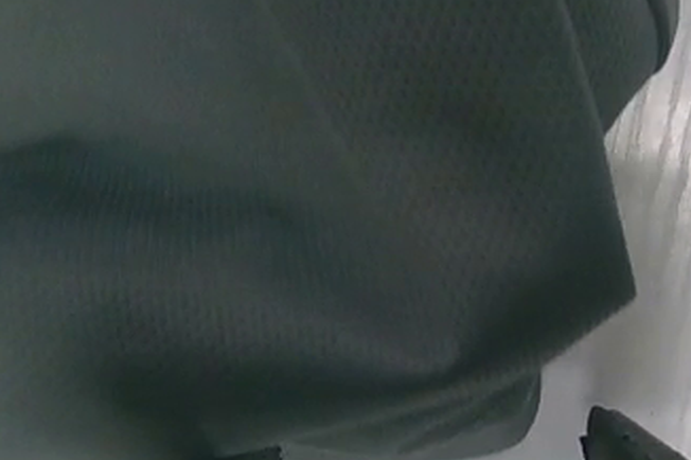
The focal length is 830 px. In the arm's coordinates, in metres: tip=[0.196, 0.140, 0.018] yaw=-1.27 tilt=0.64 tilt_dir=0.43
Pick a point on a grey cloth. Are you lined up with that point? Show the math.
Grey cloth: pixel (181, 130)
Where the gripper would land if it went straight down: (428, 430)
Error right in the picture ≈ -0.032 m
Error up in the picture ≈ 0.053 m
Picture right, in the arm's axes = (cos(yaw), sin(yaw)) = (cos(-1.27), sin(-1.27)) = (0.296, -0.955)
Picture up, in the arm's axes = (-sin(yaw), cos(yaw)) = (0.955, 0.296)
Move = error right × picture right + error up × picture up = -0.032 × (0.296, -0.955) + 0.053 × (0.955, 0.296) = (0.041, 0.046) m
New position = tip + move = (0.196, 0.140) + (0.041, 0.046) = (0.237, 0.186) m
Length of the move = √(0.041² + 0.046²) = 0.062 m
Lined up (within 0.02 m)? 0.062 ≥ 0.02, so no
